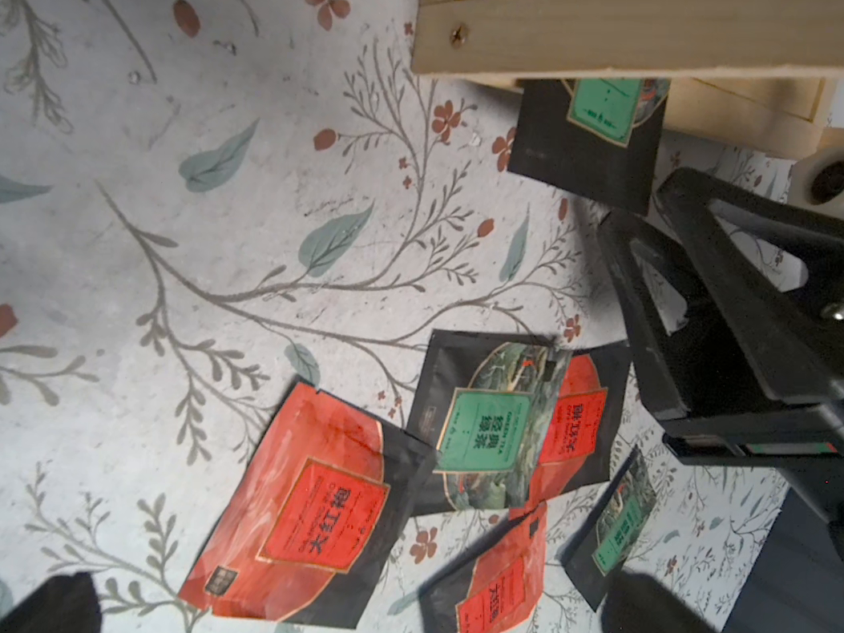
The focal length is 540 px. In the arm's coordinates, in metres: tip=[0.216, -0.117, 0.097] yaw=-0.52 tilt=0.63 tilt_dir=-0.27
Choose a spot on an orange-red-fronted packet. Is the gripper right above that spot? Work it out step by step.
Orange-red-fronted packet: pixel (293, 554)
Going straight down, the gripper lands at: (181, 397)
Gap right in the picture ≈ 0.034 m
Gap up in the picture ≈ -0.069 m
Picture right, in the arm's axes = (cos(yaw), sin(yaw)) = (cos(-0.52), sin(-0.52)) = (0.868, -0.497)
Picture up, in the arm's axes = (-sin(yaw), cos(yaw)) = (0.497, 0.868)
Move = gap right × picture right + gap up × picture up = 0.034 × (0.868, -0.497) + (-0.069) × (0.497, 0.868) = (-0.005, -0.077) m
Target = tip + move = (0.216, -0.117) + (-0.005, -0.077) = (0.211, -0.194) m
Distance to move = √((-0.005)² + (-0.077)²) = 0.077 m
Lined up (within 0.02 m)? 0.077 ≥ 0.02, so no
